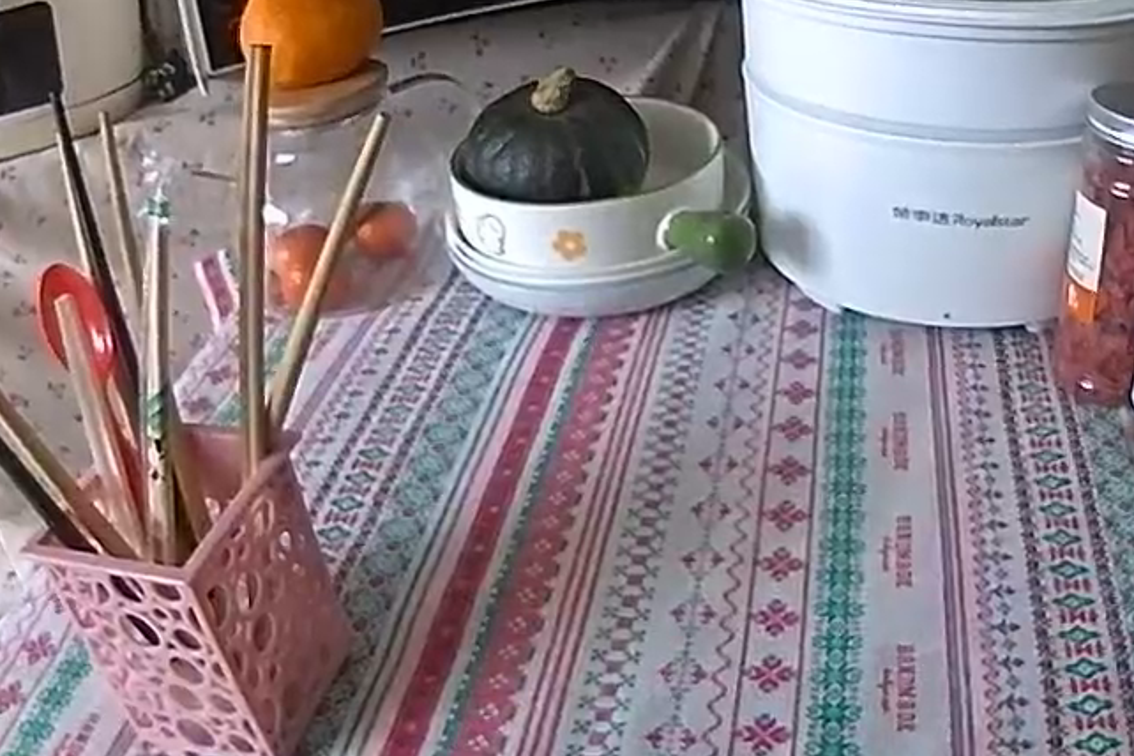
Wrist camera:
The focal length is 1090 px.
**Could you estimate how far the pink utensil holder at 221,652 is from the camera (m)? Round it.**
0.32 meters.

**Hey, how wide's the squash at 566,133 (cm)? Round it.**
10 centimeters.

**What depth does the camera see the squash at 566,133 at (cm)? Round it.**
54 centimeters.

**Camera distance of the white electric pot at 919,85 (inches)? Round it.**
18 inches.

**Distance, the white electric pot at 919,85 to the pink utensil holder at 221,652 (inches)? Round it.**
14 inches.

